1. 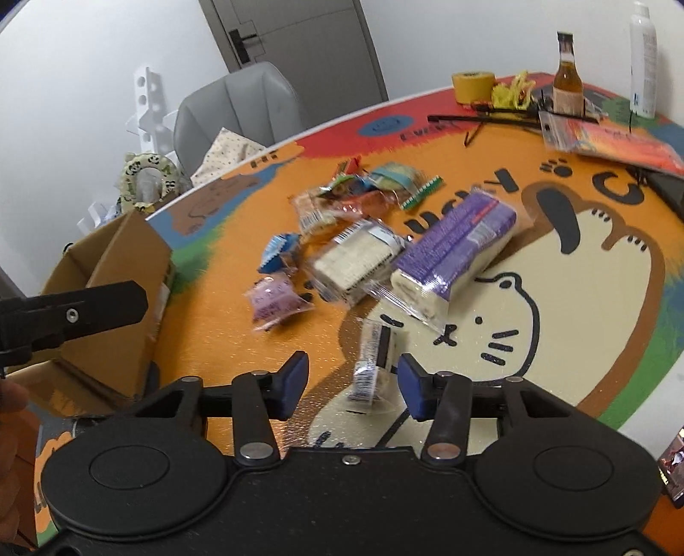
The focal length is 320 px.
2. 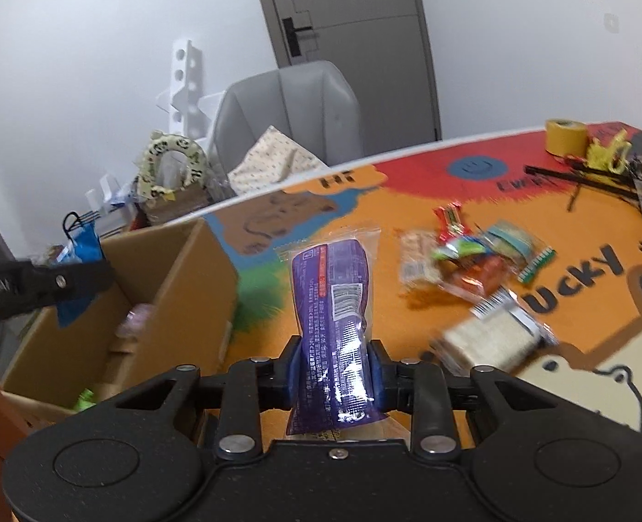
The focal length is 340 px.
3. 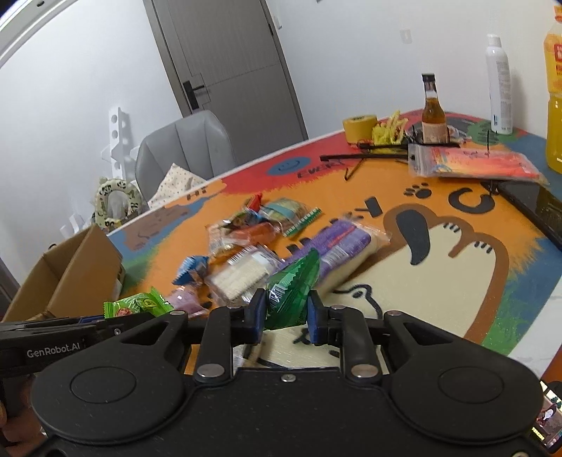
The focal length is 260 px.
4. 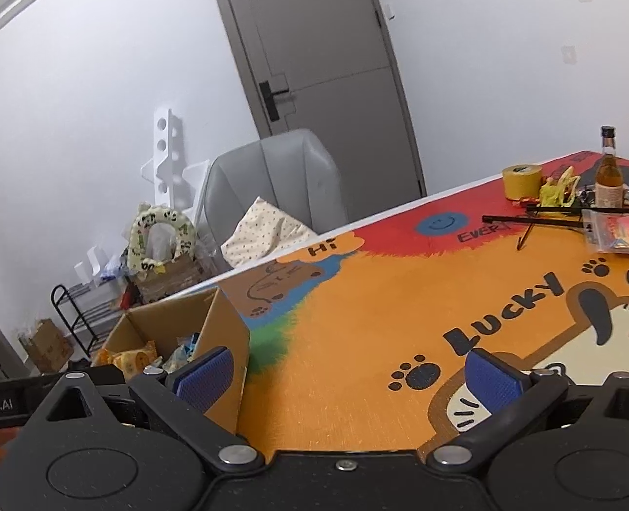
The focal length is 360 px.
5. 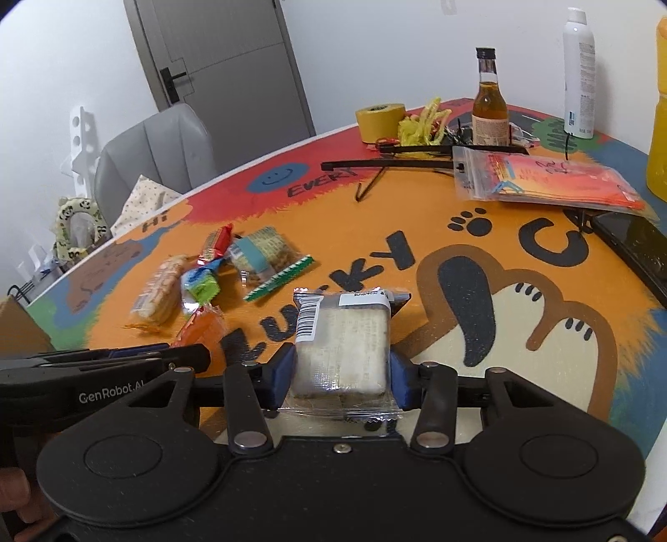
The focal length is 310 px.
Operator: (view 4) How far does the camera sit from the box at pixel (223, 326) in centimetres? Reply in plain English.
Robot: The box at pixel (223, 326) lies at roughly 38.4cm from the camera.
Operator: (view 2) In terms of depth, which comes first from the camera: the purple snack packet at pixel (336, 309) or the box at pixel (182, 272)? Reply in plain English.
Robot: Depth-wise, of the purple snack packet at pixel (336, 309) and the box at pixel (182, 272), the nearer is the purple snack packet.
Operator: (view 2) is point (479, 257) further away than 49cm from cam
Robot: no
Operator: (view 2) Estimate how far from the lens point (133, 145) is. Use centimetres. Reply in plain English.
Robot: The camera sees point (133, 145) at a depth of 173.8cm.
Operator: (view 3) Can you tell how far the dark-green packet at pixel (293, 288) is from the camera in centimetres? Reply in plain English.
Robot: The z-distance from the camera to the dark-green packet at pixel (293, 288) is 13.2cm.
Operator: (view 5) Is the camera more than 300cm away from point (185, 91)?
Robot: no
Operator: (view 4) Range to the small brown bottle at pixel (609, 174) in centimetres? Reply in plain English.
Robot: The camera's distance to the small brown bottle at pixel (609, 174) comes out to 42.6cm.
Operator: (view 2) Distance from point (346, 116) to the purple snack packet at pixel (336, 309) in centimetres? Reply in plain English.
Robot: Point (346, 116) lies at a distance from the purple snack packet at pixel (336, 309) of about 92.1cm.
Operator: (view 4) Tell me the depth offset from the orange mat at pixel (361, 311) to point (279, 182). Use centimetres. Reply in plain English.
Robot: The additional distance from the camera to point (279, 182), beyond the orange mat at pixel (361, 311), is 75.7cm.
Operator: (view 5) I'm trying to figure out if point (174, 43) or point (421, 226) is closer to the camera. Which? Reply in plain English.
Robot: Looking at point (174, 43) and point (421, 226), what sits nearer the lens is point (421, 226).
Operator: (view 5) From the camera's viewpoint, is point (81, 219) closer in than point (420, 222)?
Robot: no
